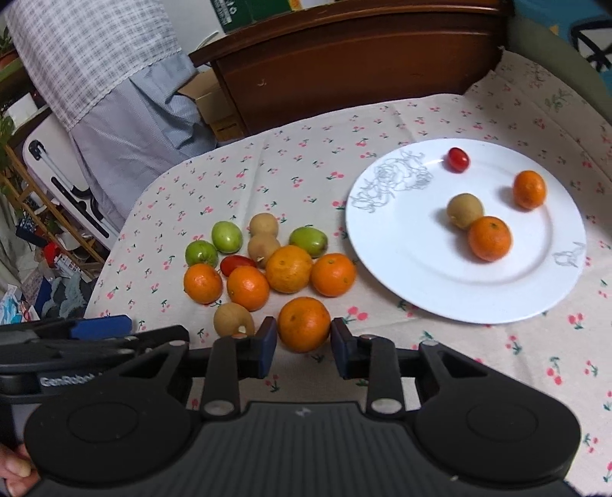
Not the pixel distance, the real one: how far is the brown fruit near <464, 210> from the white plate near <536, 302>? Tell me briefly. It's about 8.3 cm.
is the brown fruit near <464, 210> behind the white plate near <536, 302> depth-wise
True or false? True.
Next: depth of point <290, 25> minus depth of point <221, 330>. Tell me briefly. Point <290, 25> is 11.0 cm farther back.
